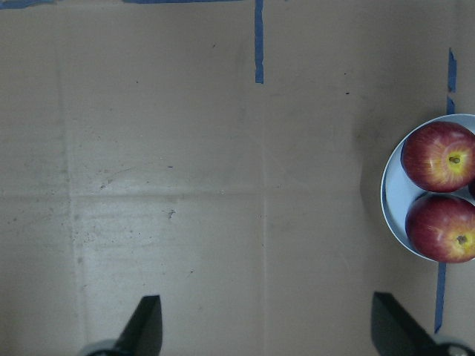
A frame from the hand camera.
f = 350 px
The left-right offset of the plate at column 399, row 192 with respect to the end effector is 18.7 centimeters right.
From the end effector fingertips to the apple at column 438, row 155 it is 29.4 centimeters.
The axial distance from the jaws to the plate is 27.2 centimeters.
